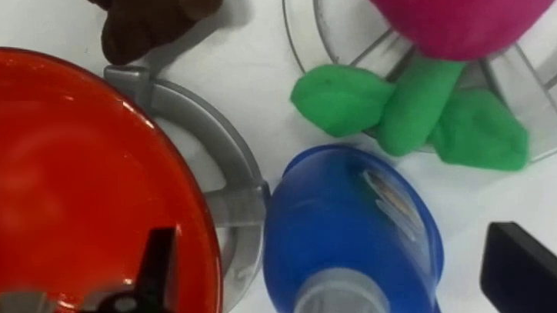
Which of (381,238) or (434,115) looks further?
(434,115)

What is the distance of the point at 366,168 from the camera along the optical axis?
0.22 m

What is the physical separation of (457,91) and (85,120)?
0.15 meters

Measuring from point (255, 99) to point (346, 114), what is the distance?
55mm

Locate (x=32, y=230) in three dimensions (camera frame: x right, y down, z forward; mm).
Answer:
(-118, 35, 261)

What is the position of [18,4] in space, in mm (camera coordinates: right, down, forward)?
(-126, -73, 267)

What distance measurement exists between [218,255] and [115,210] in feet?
0.27

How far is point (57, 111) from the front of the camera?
9.03 inches

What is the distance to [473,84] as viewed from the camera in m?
0.22

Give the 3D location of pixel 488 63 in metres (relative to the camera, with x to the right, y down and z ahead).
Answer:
(0.075, -0.033, 0.212)

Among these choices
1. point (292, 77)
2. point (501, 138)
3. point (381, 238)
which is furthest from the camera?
point (292, 77)

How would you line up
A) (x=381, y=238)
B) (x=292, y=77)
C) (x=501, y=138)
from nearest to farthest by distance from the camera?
1. (x=381, y=238)
2. (x=501, y=138)
3. (x=292, y=77)

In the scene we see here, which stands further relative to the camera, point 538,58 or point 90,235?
point 90,235

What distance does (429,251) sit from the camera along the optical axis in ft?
0.77

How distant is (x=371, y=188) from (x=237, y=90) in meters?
0.09

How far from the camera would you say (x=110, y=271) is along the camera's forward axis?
259mm

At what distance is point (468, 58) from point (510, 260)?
79mm

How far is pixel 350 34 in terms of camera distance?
0.796 feet

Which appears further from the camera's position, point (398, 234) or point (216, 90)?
point (216, 90)

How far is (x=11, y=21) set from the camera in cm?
27.0

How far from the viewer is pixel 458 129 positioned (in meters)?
0.22

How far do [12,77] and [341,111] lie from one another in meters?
0.12

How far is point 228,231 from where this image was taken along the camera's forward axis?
260 mm
